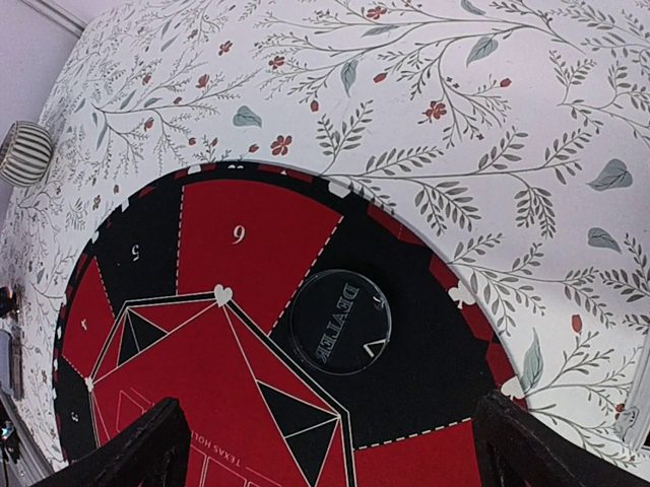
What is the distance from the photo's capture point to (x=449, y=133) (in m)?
0.19

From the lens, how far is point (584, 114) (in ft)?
0.53

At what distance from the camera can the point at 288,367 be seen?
0.20 metres

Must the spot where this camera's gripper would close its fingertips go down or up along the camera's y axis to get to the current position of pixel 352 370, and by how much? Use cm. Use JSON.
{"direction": "down", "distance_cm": 2.0}

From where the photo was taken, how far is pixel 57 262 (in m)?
0.34

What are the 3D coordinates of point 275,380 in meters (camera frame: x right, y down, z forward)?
(-0.032, 0.087, 0.203)

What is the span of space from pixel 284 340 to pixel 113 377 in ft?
0.63

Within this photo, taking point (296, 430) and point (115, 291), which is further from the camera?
point (115, 291)

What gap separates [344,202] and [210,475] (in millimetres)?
220

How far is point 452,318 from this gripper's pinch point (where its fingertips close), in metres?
0.10

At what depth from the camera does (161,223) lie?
0.27 metres

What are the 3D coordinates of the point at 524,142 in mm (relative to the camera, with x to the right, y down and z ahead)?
(116, -58, 174)

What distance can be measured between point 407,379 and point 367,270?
6.6cm

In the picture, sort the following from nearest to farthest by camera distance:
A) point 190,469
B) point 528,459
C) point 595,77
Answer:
1. point 528,459
2. point 595,77
3. point 190,469

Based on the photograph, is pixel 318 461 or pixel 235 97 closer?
pixel 318 461

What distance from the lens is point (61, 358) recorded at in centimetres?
30.5

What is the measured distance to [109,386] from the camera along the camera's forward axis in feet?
0.86

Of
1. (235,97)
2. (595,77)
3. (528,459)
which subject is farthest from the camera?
(235,97)

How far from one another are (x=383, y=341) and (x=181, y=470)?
12.4 cm

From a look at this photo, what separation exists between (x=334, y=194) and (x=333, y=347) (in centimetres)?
9.1

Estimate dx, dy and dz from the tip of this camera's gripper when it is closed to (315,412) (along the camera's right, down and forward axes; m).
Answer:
(-0.008, 0.049, 0.096)

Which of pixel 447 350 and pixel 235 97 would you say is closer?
pixel 447 350

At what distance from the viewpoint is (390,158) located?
20.4cm

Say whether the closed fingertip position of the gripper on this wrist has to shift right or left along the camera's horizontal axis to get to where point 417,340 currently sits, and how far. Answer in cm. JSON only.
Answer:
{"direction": "right", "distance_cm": 4.8}

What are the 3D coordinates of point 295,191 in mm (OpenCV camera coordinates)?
(-20, -33, 222)

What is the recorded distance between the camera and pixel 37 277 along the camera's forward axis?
36.2cm

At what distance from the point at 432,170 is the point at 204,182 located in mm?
167
